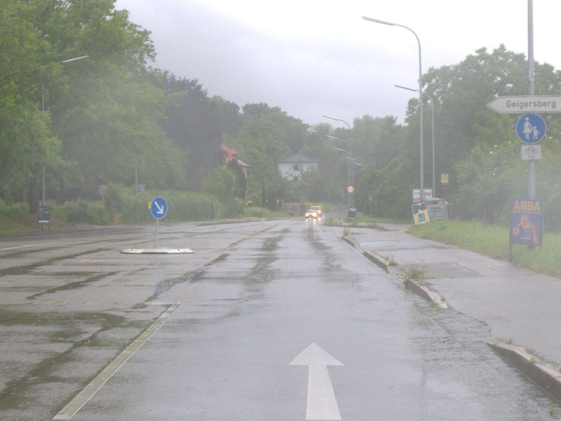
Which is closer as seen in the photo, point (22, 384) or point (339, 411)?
point (339, 411)

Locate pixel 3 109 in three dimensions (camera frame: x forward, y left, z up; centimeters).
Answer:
(5704, 1119, 403)

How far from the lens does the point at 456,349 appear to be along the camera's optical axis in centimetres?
1374

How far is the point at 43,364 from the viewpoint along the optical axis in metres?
12.6

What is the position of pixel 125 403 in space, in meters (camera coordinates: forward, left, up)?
(10.24, 1.12, -1.39)

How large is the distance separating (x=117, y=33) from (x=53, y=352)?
64960 mm

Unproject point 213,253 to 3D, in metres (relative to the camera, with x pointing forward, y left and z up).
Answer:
(37.92, 1.79, -1.16)

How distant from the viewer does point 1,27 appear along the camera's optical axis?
59.1 metres

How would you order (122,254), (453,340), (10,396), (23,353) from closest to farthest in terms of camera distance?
(10,396) < (23,353) < (453,340) < (122,254)

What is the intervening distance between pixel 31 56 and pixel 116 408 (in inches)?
1940

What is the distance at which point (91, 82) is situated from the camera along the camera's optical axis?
260 ft

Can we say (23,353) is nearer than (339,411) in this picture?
No

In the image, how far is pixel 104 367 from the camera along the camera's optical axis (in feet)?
40.6

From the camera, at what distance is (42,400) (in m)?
10.4

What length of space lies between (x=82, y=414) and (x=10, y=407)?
0.58m

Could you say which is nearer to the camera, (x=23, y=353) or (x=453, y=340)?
(x=23, y=353)

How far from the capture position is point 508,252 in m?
29.8

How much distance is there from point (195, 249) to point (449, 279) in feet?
50.2

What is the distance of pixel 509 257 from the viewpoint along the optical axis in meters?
29.3

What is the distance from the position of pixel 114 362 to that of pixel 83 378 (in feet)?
3.46

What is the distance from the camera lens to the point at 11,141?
188 feet

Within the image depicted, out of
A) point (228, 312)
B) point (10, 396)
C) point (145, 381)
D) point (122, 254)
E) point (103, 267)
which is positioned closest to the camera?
point (10, 396)

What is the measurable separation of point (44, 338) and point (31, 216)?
65.7 metres
